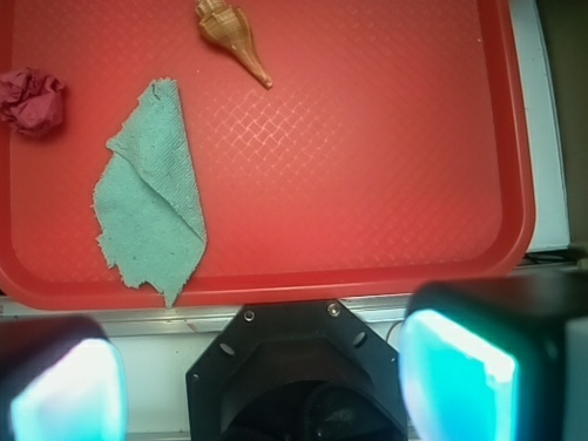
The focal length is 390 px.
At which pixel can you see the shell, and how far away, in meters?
(230, 33), 0.259 meters

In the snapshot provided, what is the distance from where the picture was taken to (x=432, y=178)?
0.971 feet

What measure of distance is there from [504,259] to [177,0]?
0.315 metres

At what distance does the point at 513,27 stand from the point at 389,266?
22.2 centimetres

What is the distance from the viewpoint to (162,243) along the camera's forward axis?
0.273 m

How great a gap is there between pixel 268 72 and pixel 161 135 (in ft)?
0.307

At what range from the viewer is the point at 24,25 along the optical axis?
10.65 inches

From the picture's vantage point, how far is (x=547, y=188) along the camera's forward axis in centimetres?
31.0

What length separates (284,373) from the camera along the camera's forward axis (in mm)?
215

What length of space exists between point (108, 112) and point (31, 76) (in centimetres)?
5.6

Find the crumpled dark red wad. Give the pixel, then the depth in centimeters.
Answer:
(27, 101), 24.1 centimeters

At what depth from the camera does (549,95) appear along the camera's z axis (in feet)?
1.018

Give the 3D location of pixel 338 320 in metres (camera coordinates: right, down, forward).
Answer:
(0.031, 0.070, 0.274)

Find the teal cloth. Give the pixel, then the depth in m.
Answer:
(150,208), 0.270 m

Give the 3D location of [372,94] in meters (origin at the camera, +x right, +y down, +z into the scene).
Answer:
(0.060, -0.095, 0.292)

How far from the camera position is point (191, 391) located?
0.875 feet

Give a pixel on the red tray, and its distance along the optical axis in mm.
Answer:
(262, 268), 284 mm

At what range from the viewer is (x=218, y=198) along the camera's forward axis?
28.1 centimetres
